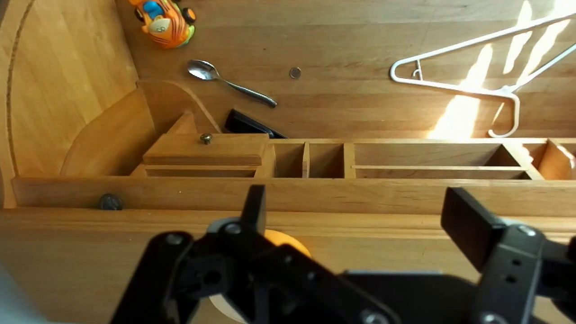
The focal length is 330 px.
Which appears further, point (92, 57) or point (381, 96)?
point (381, 96)

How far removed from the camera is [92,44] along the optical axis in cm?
60.5

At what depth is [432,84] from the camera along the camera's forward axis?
2.278ft

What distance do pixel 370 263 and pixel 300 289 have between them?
0.338 m

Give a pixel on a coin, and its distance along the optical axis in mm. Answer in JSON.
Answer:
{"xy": [295, 73], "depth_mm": 708}

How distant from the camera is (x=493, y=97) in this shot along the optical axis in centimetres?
69.9

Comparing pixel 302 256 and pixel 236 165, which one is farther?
pixel 236 165

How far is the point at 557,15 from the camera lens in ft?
1.991

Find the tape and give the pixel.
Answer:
[288, 240]

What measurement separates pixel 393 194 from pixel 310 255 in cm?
12.3

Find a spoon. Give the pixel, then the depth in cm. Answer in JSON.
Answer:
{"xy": [234, 86], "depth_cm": 73.4}

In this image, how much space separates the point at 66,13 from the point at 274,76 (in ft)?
1.252

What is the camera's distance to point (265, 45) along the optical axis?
2.239 ft

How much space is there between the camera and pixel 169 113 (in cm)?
76.9

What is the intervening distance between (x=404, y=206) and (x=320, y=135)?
0.408 metres

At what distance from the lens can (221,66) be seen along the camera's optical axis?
28.17 inches

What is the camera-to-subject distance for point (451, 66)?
67.4cm

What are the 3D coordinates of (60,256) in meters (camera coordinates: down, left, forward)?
(0.123, 0.304, 0.436)

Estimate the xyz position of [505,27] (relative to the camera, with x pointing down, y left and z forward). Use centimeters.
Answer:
(-25.7, -40.7, 62.6)

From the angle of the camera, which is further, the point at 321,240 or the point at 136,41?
the point at 136,41
